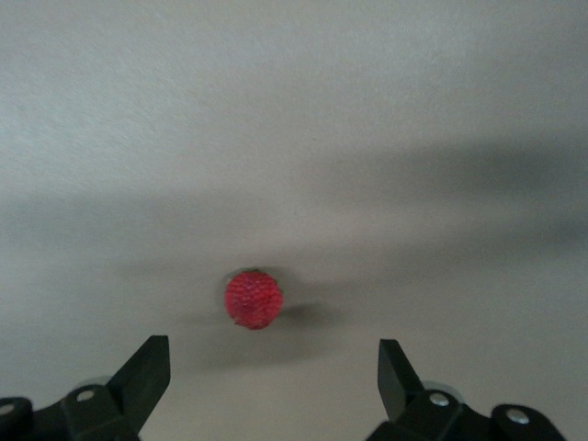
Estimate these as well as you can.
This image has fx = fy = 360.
For alignment with the red strawberry, would you move the gripper left or right?
Left.
Report the distance the red strawberry lies ahead of the fingertips along the gripper's heading. In centimetres, please. No need to be exact. Spell it out.
Two centimetres.
